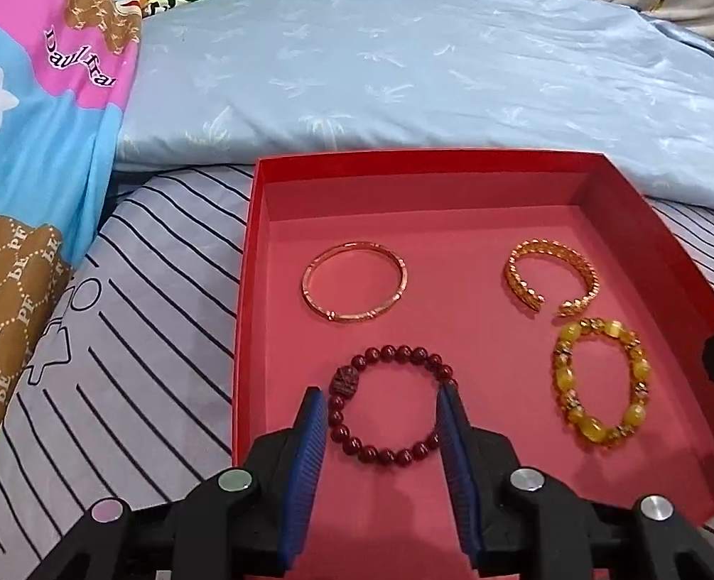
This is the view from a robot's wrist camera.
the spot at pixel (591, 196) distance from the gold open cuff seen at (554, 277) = 0.087 m
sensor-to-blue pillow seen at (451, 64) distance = 0.392 m
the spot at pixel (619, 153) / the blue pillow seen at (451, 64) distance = 0.191 m
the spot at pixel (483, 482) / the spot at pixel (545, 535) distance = 0.020 m
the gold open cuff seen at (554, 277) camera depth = 0.250 m
